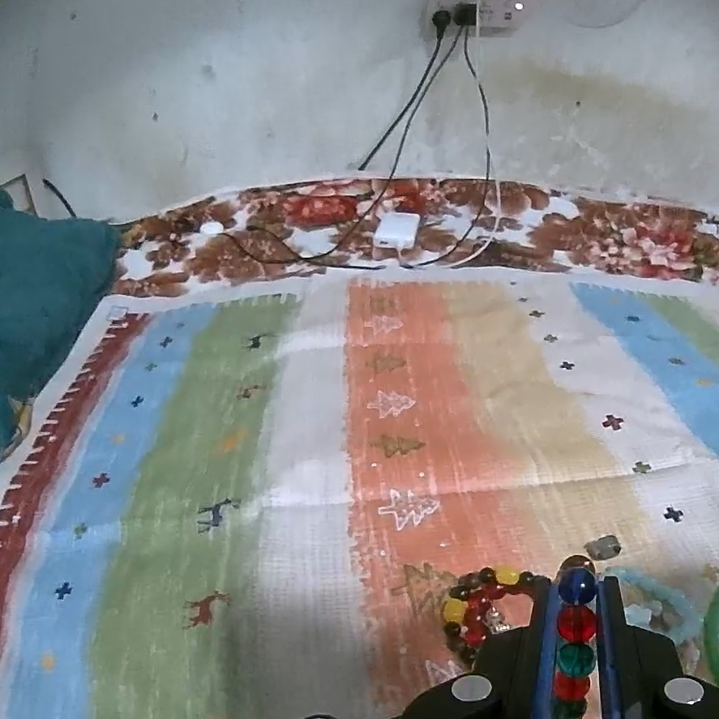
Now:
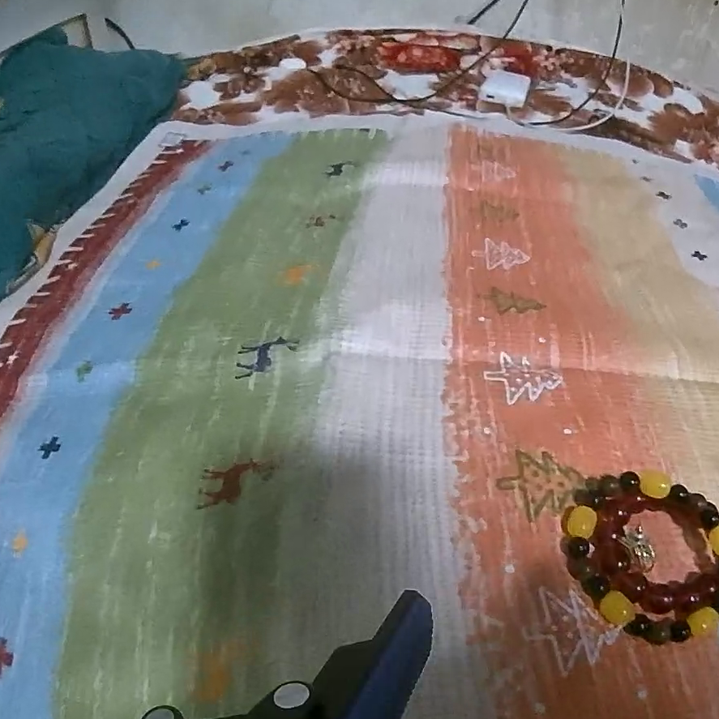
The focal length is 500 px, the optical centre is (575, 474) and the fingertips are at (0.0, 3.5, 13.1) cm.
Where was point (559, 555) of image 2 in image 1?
[440, 637]
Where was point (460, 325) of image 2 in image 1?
[357, 472]
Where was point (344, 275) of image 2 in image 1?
[268, 440]
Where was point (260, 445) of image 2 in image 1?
[222, 581]
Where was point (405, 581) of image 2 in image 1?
[329, 668]
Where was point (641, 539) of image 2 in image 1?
[497, 617]
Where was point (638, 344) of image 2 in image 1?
[503, 462]
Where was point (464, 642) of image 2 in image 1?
[371, 705]
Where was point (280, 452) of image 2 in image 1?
[235, 585]
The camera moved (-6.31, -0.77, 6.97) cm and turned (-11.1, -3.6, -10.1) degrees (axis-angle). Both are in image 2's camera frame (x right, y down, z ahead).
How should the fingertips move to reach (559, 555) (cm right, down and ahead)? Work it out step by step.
In image 1: (440, 637)
Lens distortion: too large to triangulate
Depth by eye ≈ 20.9 cm
Right of the camera = (x − centre x) × depth / focal length = (559 − 575) × 20.9 / 500 = -0.7 cm
Down from the camera = (y − centre y) × depth / focal length = (555 − 474) × 20.9 / 500 = 3.4 cm
Offset = (right, down, depth) − fingertips = (-0.7, 3.4, 20.9) − (0.0, 3.5, 13.1) = (-0.7, -0.1, 7.8) cm
Between the fingers? no
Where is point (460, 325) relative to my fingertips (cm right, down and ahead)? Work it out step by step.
In image 1: (357, 472)
Lens distortion: too large to triangulate
Depth by eye ≈ 27.3 cm
Right of the camera ≈ -6.6 cm
Down from the camera ≈ -8.6 cm
Offset = (right, down, depth) − fingertips = (-6.6, -8.6, 27.3) − (0.0, 3.5, 13.1) = (-6.6, -12.1, 14.2) cm
Between the fingers? no
